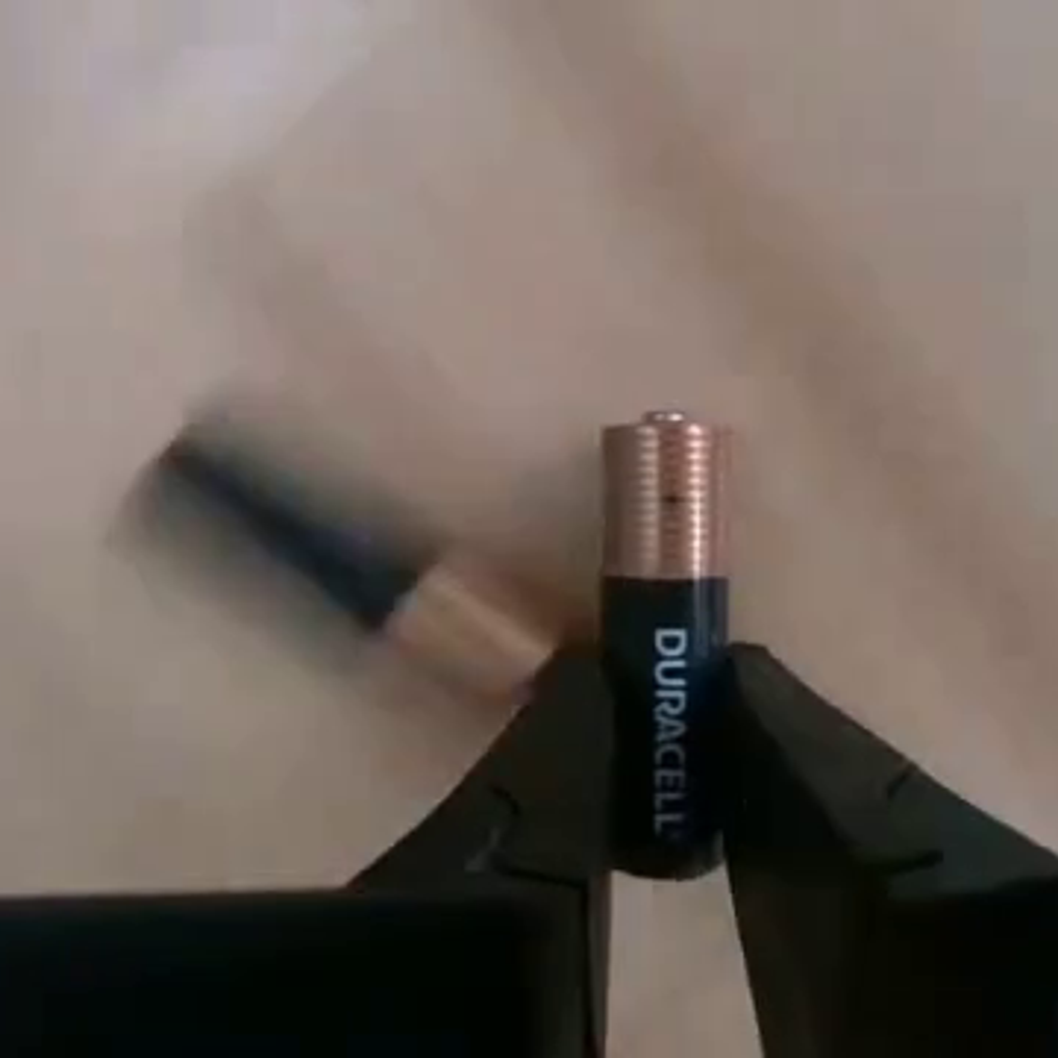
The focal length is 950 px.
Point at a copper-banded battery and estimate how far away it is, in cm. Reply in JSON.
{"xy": [665, 454], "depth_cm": 10.0}
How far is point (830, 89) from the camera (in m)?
0.109
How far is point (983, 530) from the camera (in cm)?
11.3
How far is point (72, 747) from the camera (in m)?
0.131
